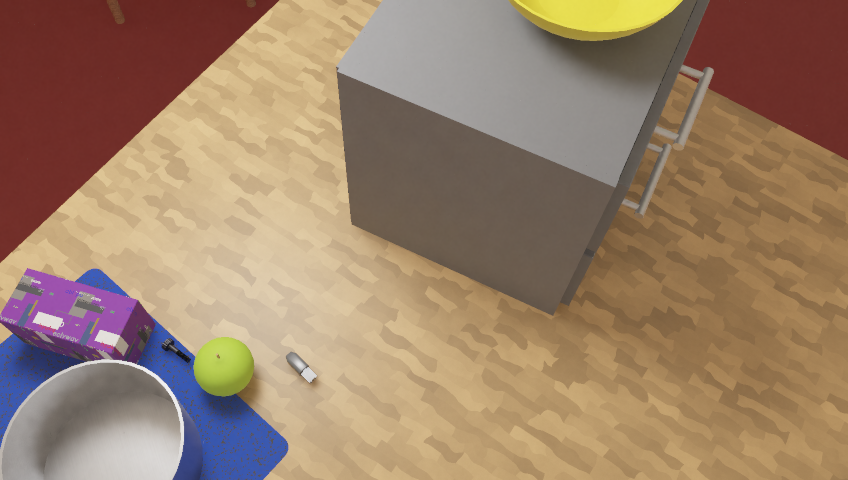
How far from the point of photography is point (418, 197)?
832 millimetres

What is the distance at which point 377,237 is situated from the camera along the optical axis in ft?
3.141

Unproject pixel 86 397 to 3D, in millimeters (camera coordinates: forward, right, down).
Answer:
(830, -359, 168)

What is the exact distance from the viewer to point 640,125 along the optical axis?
69.3 cm

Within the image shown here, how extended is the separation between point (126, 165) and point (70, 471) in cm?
38.1

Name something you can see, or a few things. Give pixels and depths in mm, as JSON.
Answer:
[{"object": "box", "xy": [76, 319], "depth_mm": 818}]

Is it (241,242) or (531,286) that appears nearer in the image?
(531,286)

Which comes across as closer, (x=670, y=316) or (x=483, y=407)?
(x=483, y=407)

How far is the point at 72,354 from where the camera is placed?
33.79 inches

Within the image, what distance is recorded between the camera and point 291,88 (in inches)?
41.67

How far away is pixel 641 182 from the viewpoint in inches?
39.71

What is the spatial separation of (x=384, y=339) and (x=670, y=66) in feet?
1.393

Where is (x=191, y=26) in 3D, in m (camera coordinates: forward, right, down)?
(2.276, -0.678, -0.623)

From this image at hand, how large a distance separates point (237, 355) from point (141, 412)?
0.417ft

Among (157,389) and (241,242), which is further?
(241,242)

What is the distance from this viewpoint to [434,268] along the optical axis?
3.087 ft

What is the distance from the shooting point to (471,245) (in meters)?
0.866

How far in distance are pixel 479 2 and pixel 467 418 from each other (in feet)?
1.438
